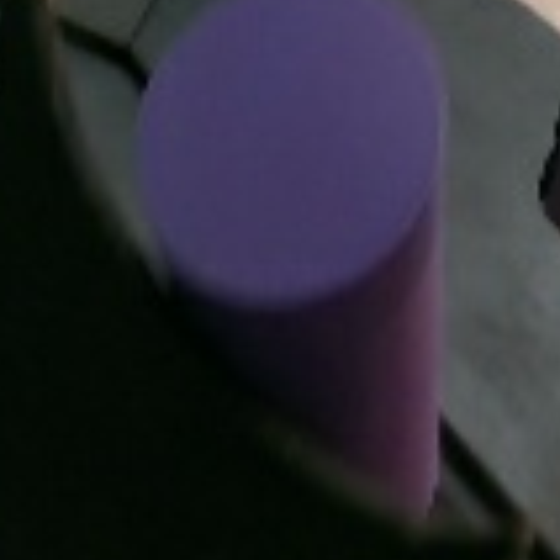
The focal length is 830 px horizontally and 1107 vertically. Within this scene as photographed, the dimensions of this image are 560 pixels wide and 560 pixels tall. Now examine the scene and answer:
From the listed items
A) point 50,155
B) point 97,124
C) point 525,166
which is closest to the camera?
point 50,155

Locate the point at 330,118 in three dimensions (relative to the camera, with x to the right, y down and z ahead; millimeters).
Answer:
(8, -19, 128)

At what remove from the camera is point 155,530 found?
5.05 inches

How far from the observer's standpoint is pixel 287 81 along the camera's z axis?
0.435 feet

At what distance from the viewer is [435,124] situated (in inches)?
4.93

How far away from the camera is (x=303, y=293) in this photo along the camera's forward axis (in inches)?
4.61

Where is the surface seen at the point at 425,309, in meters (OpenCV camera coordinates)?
(0.025, 0.003, 0.140)

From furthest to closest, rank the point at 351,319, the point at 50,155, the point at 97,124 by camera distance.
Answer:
the point at 97,124 → the point at 50,155 → the point at 351,319

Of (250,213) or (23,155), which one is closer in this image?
(250,213)

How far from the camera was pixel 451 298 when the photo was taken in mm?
369

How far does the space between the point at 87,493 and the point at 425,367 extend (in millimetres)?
60

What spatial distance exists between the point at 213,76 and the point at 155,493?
0.05 meters

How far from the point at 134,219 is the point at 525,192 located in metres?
0.19

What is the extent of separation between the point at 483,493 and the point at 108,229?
233mm

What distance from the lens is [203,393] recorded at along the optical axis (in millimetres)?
124

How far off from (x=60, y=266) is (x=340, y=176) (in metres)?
0.05

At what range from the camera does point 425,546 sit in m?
0.10

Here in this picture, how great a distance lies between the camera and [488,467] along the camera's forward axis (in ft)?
1.08

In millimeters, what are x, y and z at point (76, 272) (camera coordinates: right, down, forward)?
(-34, -1, 141)

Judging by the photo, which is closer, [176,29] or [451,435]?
[451,435]

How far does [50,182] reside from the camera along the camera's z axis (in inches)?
5.76

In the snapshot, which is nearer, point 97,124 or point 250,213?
point 250,213
